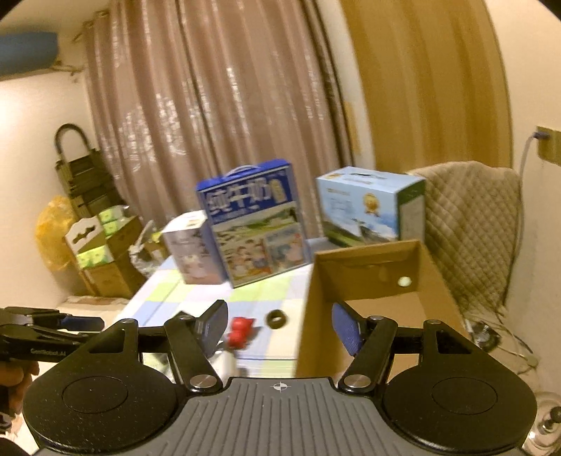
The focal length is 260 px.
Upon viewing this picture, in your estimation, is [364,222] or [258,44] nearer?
[364,222]

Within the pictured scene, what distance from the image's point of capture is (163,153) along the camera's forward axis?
5.406 ft

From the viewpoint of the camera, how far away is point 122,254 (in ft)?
4.141

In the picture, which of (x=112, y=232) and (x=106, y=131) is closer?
(x=112, y=232)

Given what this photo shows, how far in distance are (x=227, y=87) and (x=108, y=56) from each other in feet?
3.627

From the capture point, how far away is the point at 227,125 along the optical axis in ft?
4.940

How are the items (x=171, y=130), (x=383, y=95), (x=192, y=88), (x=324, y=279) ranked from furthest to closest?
(x=171, y=130) → (x=192, y=88) → (x=383, y=95) → (x=324, y=279)

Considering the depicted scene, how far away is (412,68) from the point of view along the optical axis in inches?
20.86

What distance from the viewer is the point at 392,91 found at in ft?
1.894

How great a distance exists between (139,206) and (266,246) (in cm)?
165.1

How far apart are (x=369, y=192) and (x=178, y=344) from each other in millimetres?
551

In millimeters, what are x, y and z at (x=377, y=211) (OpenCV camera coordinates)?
(216, -69, 550)

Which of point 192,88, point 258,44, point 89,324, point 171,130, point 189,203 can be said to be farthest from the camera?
point 189,203

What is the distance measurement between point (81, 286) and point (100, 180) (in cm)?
88.1

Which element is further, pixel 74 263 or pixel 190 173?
pixel 190 173

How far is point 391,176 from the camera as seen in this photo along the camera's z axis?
0.581 metres

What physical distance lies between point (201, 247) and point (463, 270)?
0.793 meters

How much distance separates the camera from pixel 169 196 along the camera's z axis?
1.780m

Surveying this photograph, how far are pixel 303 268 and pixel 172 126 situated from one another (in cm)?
142.0

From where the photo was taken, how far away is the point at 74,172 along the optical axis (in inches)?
58.12

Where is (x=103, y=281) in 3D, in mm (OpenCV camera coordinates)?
(-1009, 219, 1251)

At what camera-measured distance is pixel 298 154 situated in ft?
4.885

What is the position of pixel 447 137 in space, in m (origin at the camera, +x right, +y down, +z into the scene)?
(0.481, -0.301, 0.599)
